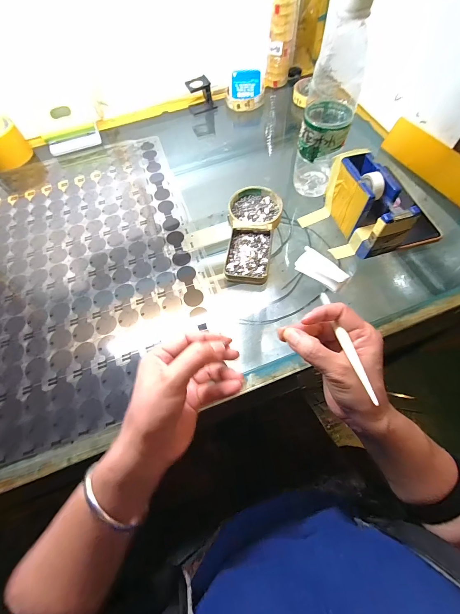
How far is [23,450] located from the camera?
29.8 centimetres

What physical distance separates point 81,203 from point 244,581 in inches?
21.34

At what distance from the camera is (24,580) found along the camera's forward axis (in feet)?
0.657

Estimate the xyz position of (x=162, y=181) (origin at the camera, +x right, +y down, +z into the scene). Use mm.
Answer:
(-120, -223, 484)

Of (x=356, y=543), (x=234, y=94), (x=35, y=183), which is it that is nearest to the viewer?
(x=356, y=543)

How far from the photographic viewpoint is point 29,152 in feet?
1.806

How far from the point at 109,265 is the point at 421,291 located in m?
0.590

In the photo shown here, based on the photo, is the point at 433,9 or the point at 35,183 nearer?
the point at 433,9

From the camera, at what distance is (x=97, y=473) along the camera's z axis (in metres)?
0.208

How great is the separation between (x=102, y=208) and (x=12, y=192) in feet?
0.623

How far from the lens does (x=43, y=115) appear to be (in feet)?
1.736

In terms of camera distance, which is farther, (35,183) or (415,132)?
(35,183)

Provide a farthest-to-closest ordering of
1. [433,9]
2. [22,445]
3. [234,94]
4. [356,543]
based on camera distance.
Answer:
[234,94], [433,9], [22,445], [356,543]

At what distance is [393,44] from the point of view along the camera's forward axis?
45.9cm

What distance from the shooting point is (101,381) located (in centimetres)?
32.5

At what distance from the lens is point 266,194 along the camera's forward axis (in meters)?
0.440

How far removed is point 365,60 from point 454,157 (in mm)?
260

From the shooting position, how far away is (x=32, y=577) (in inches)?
7.79

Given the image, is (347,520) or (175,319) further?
(175,319)

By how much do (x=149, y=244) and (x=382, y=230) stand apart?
1.052 feet

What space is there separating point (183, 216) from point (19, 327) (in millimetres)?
283

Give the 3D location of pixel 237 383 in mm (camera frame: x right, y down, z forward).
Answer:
(6, 63, 225)

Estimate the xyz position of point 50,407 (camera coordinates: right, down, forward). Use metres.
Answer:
(-0.208, 0.117, 0.316)
